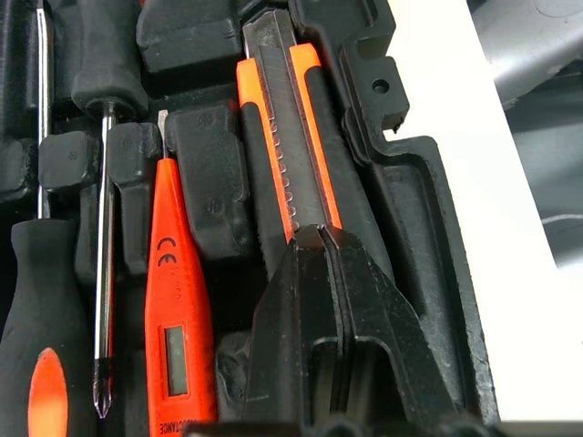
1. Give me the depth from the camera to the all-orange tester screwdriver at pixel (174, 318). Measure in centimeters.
9.9 centimeters
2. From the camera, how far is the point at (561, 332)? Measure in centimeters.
10.8 centimeters
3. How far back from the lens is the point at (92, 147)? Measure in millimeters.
117 millimeters
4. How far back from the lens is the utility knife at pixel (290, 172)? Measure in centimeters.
10.9 centimeters
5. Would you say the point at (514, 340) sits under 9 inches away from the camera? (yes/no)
yes
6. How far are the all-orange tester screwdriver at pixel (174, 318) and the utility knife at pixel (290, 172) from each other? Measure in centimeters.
5.3 centimeters
